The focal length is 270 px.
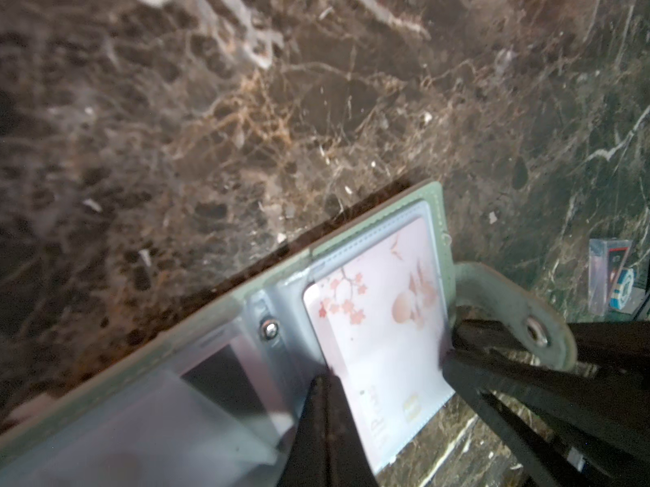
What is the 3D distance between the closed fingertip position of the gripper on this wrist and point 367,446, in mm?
35

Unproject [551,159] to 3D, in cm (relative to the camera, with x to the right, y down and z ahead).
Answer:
(13.6, -4.8, 16.3)

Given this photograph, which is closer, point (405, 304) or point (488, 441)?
point (405, 304)

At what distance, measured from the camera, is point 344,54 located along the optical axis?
83 millimetres

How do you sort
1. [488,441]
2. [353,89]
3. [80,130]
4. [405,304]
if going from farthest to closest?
1. [488,441]
2. [405,304]
3. [353,89]
4. [80,130]

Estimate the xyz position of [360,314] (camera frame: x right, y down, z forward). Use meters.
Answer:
(0.012, 0.023, 0.097)

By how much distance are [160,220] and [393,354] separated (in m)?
0.091

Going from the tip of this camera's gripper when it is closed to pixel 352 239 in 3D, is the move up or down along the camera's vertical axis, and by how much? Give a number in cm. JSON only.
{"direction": "up", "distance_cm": 5.0}

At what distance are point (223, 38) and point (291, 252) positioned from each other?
56mm

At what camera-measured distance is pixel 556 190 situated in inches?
6.86

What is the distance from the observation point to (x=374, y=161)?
0.317 ft

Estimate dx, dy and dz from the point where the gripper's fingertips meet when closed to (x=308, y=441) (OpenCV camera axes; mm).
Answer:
(-3, -3, -28)

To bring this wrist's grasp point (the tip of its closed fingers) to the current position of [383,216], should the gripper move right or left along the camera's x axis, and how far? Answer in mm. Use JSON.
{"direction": "right", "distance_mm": 22}

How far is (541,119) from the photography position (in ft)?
0.490

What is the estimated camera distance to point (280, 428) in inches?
3.41

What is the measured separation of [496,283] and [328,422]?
8.3cm

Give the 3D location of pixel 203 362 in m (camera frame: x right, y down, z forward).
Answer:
(-0.032, 0.029, 0.073)

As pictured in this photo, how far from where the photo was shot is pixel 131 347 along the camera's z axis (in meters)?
0.069

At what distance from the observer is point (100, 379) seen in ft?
0.209

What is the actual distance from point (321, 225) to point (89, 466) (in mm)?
79

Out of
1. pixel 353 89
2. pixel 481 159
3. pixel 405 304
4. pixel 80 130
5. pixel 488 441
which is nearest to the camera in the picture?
pixel 80 130

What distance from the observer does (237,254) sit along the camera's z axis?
78 millimetres

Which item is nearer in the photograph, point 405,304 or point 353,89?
point 353,89

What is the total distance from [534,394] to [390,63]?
0.117 metres

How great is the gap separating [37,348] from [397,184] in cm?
10.9

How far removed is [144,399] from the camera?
6.7 cm

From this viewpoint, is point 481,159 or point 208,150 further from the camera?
point 481,159
